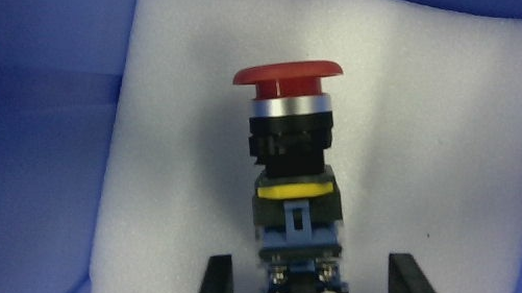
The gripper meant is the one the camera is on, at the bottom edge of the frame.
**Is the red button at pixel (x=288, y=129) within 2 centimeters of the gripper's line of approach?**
no

